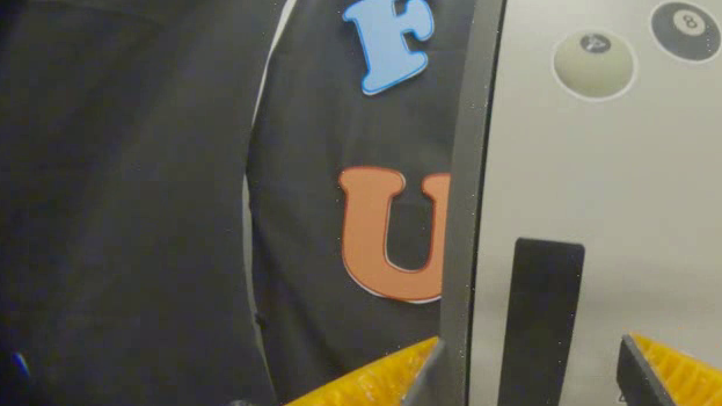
Along the camera's viewing axis, the shoe cabinet door @ <697, 214> is 13.1 cm out.
Along the camera's viewing axis, pixel <590, 78> is 15.6 cm out.
Along the camera's viewing axis, pixel <252, 249> is 113.7 cm out.
